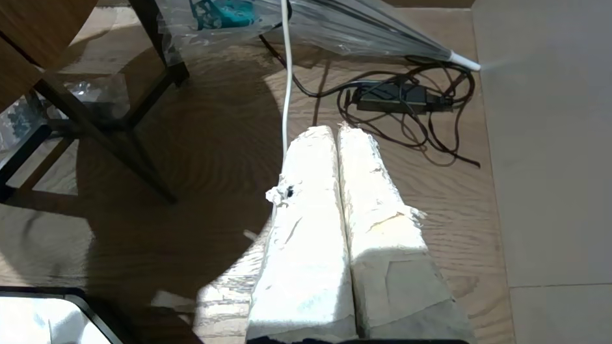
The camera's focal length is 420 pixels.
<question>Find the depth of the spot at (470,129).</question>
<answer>70.0cm.</answer>
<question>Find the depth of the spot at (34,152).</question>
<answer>68.7cm.</answer>
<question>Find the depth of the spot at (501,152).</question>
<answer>65.3cm.</answer>
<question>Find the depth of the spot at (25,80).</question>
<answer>25.6cm.</answer>
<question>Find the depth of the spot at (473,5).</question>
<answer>76.5cm.</answer>
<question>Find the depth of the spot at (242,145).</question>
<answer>70.1cm.</answer>
